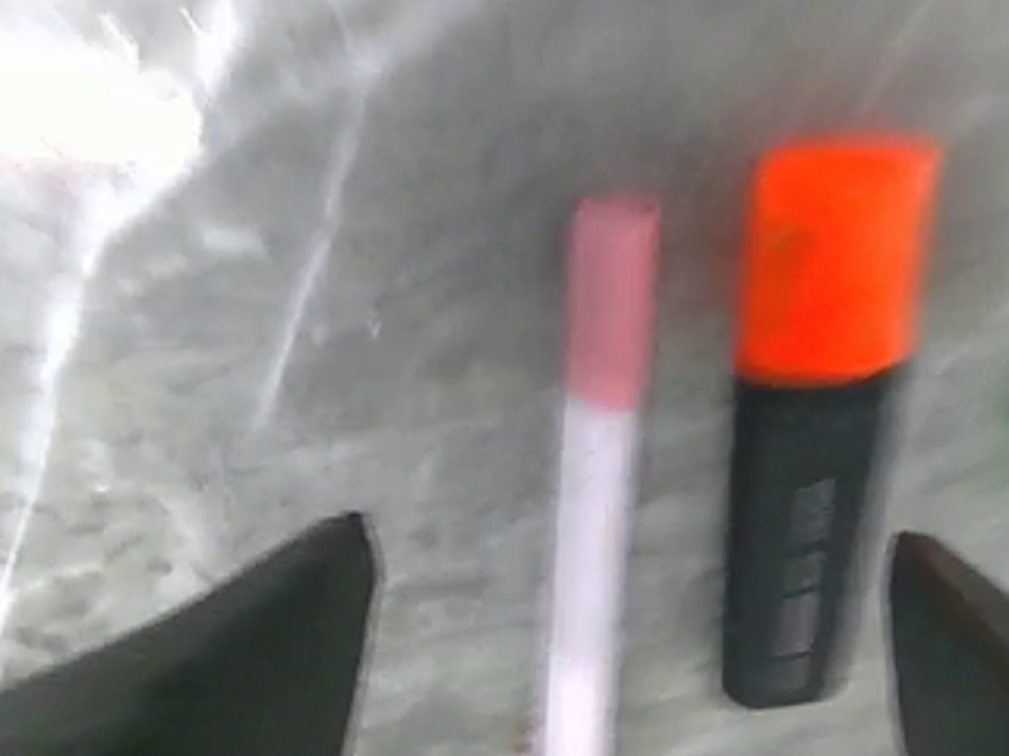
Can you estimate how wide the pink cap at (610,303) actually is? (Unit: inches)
0.5
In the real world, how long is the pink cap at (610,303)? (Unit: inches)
1.3
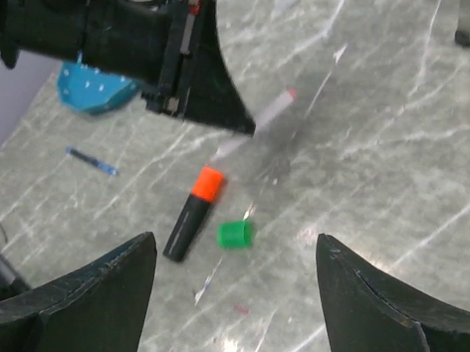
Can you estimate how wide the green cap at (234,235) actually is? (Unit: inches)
1.3
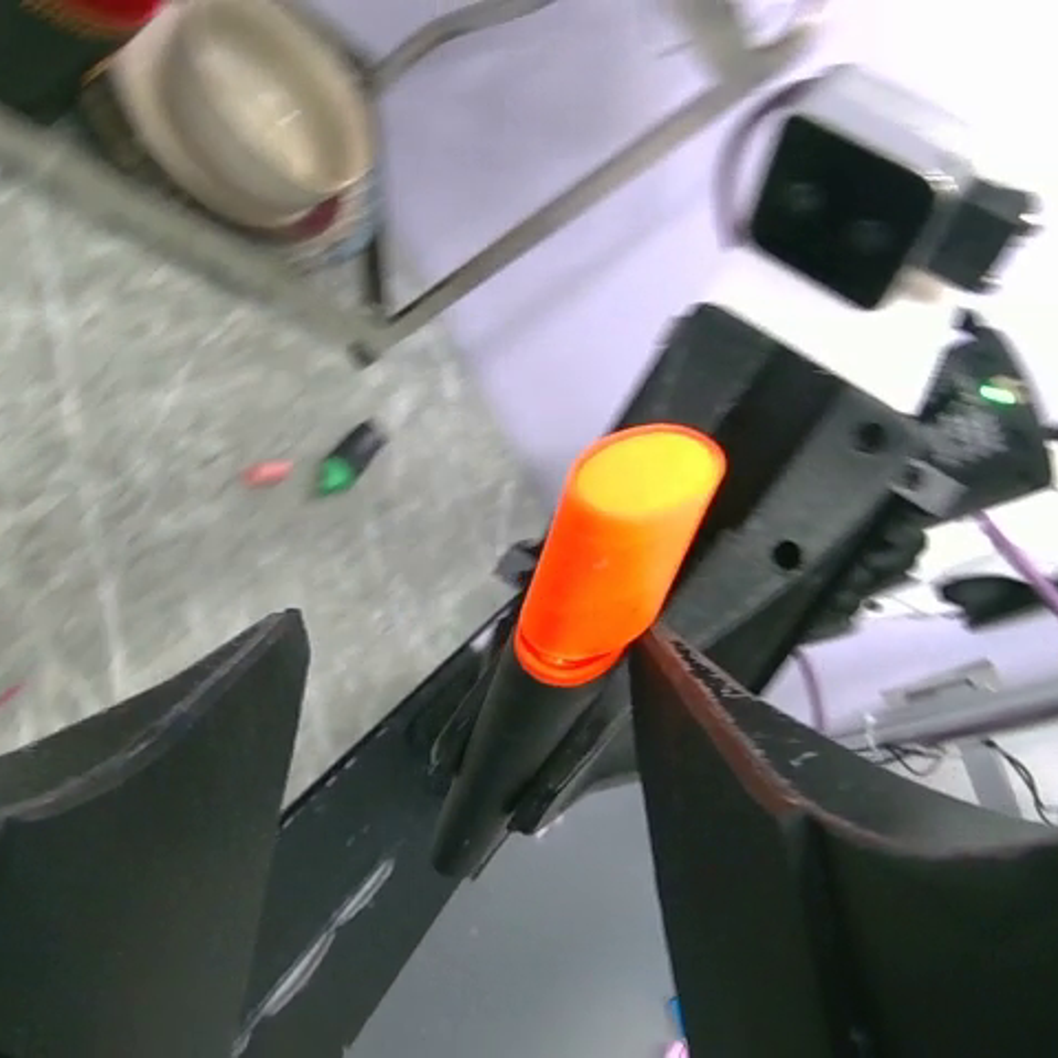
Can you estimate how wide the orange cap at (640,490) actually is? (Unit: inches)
0.8
